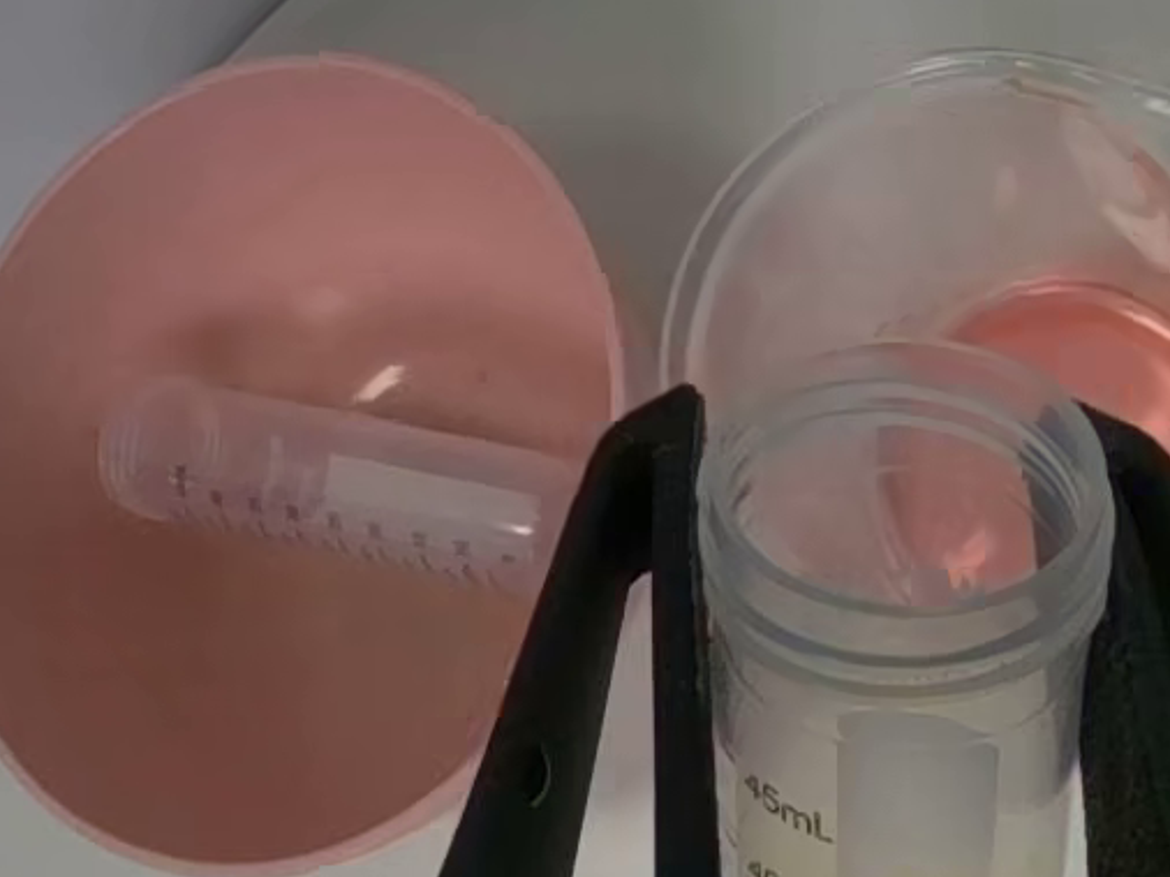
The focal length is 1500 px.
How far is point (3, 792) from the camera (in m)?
0.377
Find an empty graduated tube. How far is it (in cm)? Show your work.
Location: (338, 480)
Edge pixels: (319, 546), (347, 412)
Size in pixels = sqrt((347 - 319)^2 + (546 - 412)^2) = 137 px
Actual size ≈ 2.8 cm
Distance = focal length * actual size / size in pixels = 1500 * 2.8 / 137 = 30.7 cm
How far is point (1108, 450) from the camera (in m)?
0.117
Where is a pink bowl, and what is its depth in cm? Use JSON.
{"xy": [47, 656], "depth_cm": 29.6}
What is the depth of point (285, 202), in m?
0.311
